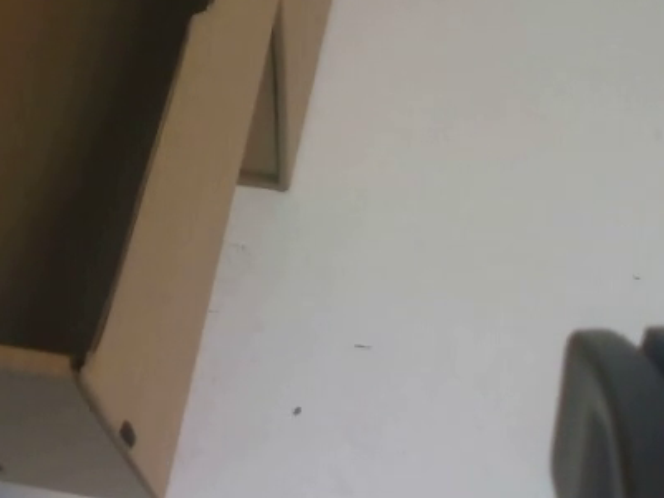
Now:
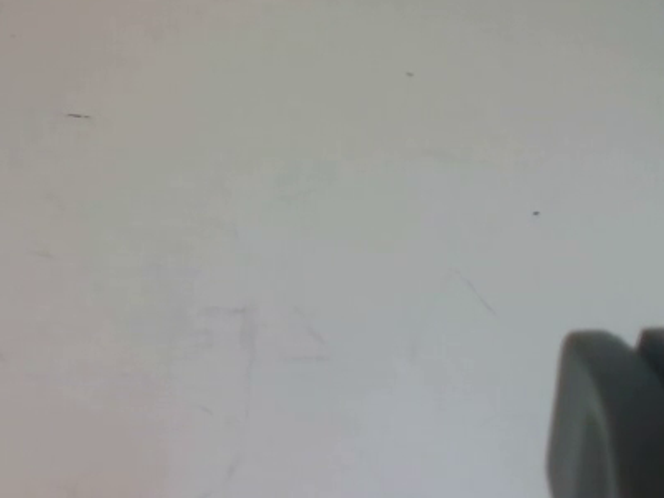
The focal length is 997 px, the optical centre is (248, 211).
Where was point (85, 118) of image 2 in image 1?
[374, 348]
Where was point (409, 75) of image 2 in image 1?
[643, 282]
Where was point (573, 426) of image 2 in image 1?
on the gripper
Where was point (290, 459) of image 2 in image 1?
out of view
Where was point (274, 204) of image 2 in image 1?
[523, 438]
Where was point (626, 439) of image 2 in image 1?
on the gripper
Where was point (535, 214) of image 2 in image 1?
out of view
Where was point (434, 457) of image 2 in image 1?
out of view
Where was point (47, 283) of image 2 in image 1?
out of view
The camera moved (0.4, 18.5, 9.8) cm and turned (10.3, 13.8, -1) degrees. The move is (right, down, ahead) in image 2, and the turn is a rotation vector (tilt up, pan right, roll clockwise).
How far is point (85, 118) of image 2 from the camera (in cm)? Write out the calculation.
In image 1: (374, 348)
Lens distortion: small
With the camera's turn undone = (374, 348) rotated by (-10.3, -13.8, 1) degrees = (128, 538)
Parallax in y = 538 - 118 = 420 px
Pixels from centre = 538 - 211 = 327 px
Depth = (focal length * move down - pixels from centre * move ahead) / parallax = (997 * 18.5 - 327 * 9.8) / 420 = (18444.5 - 3204.6) / 420 = 15239.9 / 420 = 36.3 cm
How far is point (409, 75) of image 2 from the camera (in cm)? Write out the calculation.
In image 1: (643, 282)
Lens distortion: small
With the camera's turn undone = (643, 282) rotated by (-10.3, -13.8, 1) degrees = (389, 462)
Parallax in y = 462 - 75 = 387 px
Pixels from centre = 462 - 211 = 251 px
Depth = (focal length * move down - pixels from centre * move ahead) / parallax = (997 * 18.5 - 251 * 9.8) / 387 = (18444.5 - 2459.8) / 387 = 15984.7 / 387 = 41.3 cm
